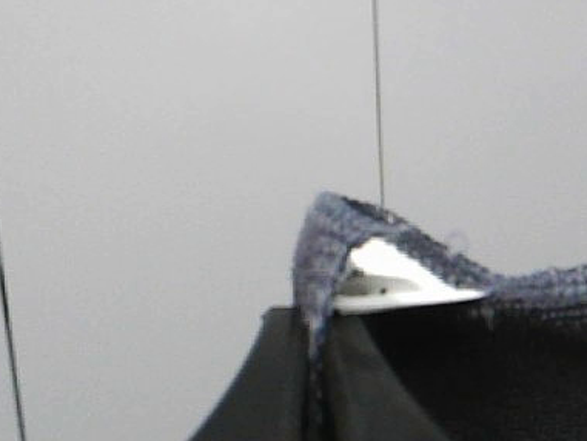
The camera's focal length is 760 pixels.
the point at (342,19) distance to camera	31 inches.
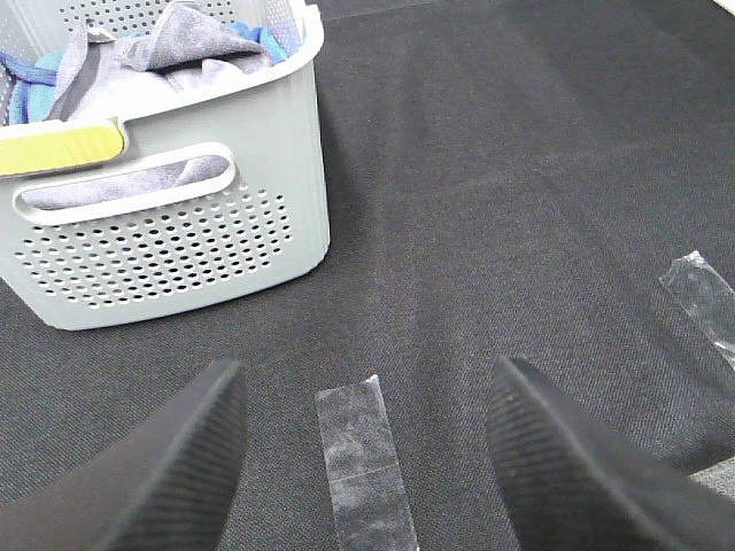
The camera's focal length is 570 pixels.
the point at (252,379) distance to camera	16 inches.
